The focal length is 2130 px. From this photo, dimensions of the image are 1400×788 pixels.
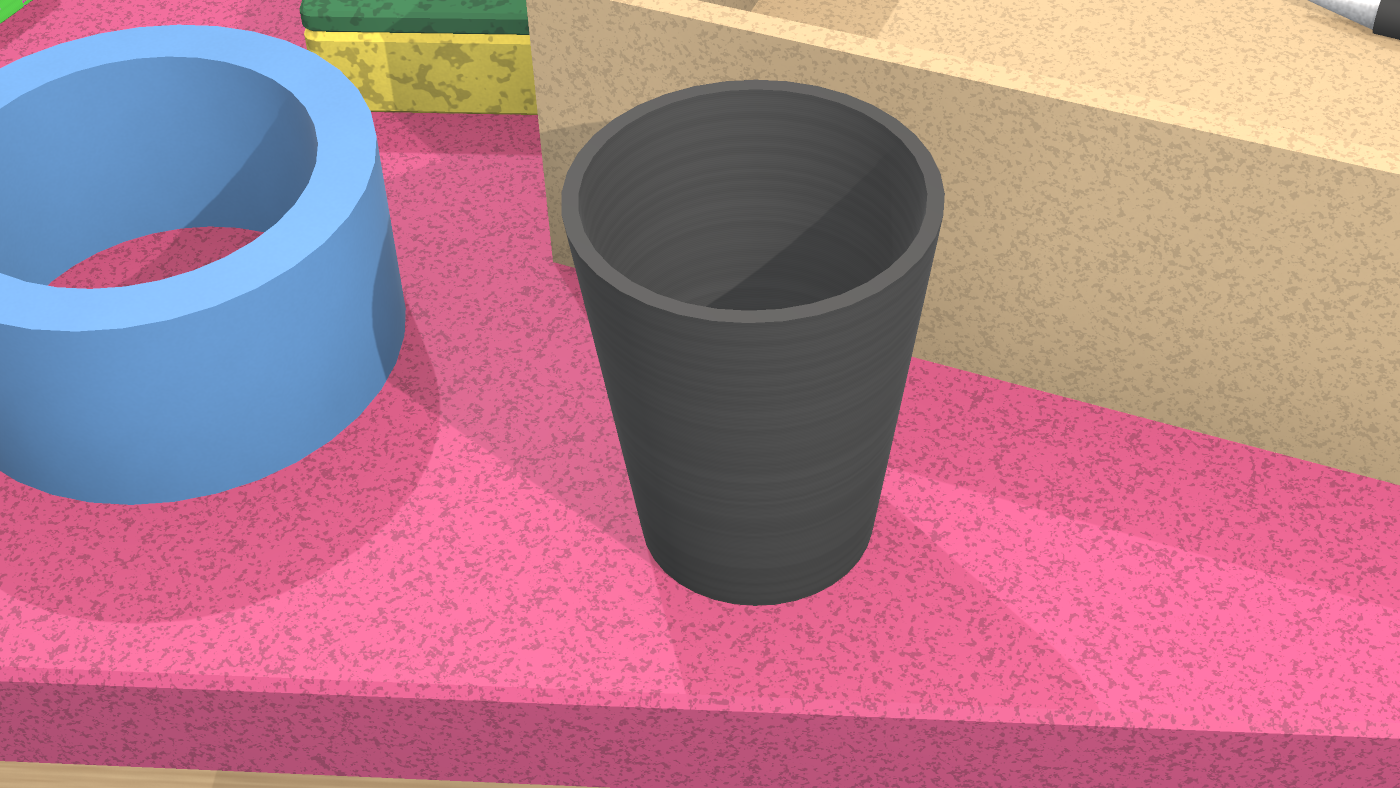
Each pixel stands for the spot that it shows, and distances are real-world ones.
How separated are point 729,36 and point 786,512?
0.322 ft

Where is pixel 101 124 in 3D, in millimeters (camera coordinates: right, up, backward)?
(-132, 60, -470)

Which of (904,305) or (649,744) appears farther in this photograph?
(649,744)

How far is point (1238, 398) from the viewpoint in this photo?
42.8 cm

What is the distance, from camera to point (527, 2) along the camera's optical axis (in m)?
0.434

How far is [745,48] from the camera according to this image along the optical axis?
16.51 inches

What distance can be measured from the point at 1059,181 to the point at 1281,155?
0.143 feet

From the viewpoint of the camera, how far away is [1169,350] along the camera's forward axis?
0.427 meters

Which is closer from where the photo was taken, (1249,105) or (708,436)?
(708,436)

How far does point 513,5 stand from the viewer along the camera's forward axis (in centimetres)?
50.3

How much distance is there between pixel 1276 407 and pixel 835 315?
12.3 centimetres

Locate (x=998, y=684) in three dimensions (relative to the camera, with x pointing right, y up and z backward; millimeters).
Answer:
(55, -54, -394)

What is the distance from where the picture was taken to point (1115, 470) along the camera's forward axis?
43.2 cm

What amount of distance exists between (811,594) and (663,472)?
0.147 feet

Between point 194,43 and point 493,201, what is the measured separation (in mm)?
77

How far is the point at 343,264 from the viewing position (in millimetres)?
425

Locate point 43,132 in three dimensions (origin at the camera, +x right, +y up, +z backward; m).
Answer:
(-0.143, 0.057, -0.462)

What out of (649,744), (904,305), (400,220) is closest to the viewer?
(904,305)

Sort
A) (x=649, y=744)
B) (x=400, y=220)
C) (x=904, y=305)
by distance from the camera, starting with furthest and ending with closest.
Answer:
1. (x=400, y=220)
2. (x=649, y=744)
3. (x=904, y=305)

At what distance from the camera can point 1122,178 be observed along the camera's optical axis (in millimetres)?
403

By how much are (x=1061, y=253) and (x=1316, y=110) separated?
0.123m

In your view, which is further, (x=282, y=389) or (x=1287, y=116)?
(x=1287, y=116)

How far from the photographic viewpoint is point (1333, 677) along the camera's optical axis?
0.393m
